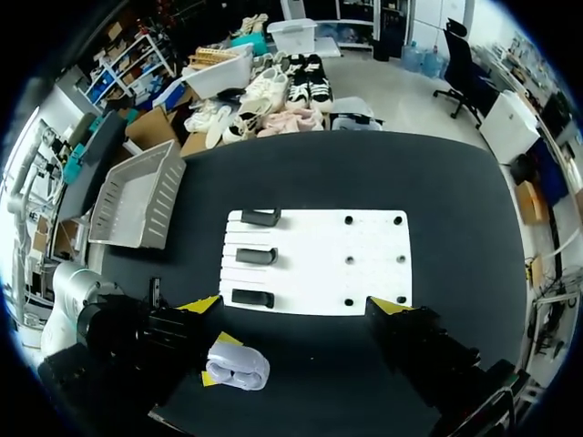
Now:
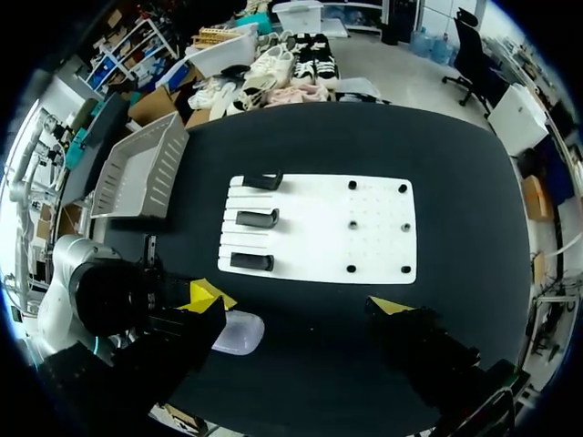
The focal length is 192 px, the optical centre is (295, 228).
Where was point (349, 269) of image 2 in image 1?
[346, 302]
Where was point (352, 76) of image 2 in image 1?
[345, 95]
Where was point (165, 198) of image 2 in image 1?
[163, 230]
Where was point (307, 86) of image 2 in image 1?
[301, 111]
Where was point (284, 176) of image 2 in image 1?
[282, 212]
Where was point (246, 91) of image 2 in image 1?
[242, 116]
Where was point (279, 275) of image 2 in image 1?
[279, 310]
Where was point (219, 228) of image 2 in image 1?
[218, 263]
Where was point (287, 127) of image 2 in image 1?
[283, 160]
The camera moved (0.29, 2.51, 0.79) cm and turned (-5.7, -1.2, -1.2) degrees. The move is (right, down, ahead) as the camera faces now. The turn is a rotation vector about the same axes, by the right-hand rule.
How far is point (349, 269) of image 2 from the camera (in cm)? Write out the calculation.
Match in image 1: (346, 302)
Lens distortion: too large to triangulate
Depth by eye ~ 24.5 cm
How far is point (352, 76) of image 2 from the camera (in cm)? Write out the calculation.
Match in image 1: (345, 95)
Lens distortion: too large to triangulate
Depth by eye ~ 128.9 cm
